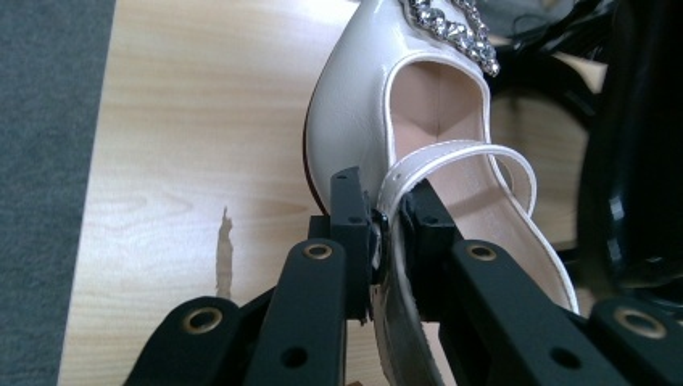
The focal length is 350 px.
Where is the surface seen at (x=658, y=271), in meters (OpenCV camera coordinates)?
(0.141, 0.035, 0.155)

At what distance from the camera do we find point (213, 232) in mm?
211

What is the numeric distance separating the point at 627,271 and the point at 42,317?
91.1 centimetres

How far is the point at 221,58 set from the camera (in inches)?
9.76

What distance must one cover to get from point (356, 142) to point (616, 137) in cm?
12.2

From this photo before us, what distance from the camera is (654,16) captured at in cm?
15.4

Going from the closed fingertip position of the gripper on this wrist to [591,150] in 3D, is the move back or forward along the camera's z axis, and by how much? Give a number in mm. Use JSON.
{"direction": "forward", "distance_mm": 58}

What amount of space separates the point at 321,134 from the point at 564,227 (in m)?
0.283

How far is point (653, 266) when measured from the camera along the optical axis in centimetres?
15.6

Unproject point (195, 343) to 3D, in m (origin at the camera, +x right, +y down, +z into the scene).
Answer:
(-0.023, 0.023, 0.054)

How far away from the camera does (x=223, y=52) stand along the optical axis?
9.83 inches

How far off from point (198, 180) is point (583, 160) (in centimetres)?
21.4

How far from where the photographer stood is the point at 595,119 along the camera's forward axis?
17.0 cm

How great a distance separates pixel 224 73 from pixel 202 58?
0.018 metres

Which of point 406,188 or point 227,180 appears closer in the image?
point 406,188

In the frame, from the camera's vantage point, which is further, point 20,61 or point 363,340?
point 20,61

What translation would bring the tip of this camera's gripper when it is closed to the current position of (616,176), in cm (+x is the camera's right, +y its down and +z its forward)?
(11.7, -1.0, 4.8)

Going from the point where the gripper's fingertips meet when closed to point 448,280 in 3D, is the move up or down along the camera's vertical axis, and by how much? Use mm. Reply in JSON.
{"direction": "down", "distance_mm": 18}

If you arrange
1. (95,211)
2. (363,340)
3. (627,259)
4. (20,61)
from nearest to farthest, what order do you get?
(627,259) < (95,211) < (363,340) < (20,61)

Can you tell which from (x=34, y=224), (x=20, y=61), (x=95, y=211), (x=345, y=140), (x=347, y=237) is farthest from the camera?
(x=20, y=61)

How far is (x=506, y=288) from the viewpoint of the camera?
63mm

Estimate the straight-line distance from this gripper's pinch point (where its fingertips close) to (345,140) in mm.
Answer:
39

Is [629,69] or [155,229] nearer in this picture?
[629,69]

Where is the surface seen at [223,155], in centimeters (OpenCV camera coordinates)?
(-7.7, -2.5, 22.8)

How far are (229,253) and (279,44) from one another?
0.537ft

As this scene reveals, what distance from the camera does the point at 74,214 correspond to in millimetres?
735

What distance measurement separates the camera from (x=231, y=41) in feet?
0.837
